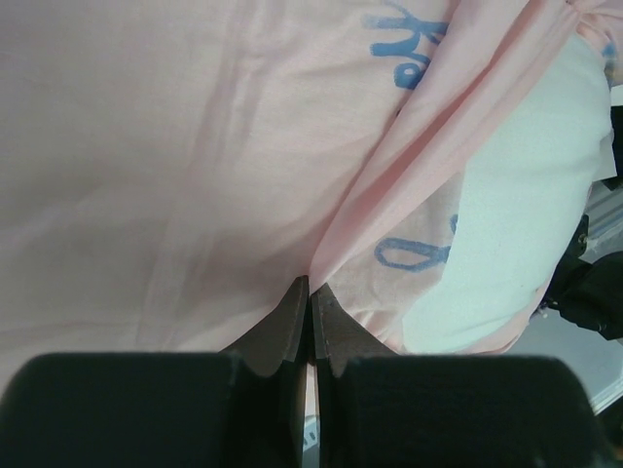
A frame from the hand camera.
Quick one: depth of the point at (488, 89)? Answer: About 15.9 centimetres.
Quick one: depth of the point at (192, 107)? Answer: About 11.7 centimetres.
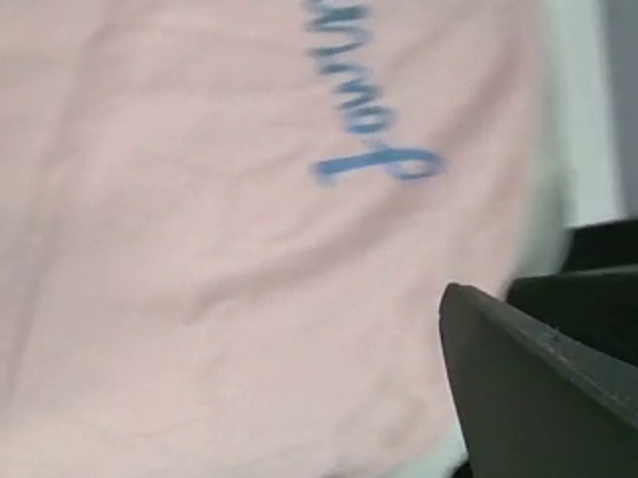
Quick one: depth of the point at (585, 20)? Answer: About 70.1 centimetres.
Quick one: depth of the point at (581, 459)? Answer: About 9.8 centimetres.
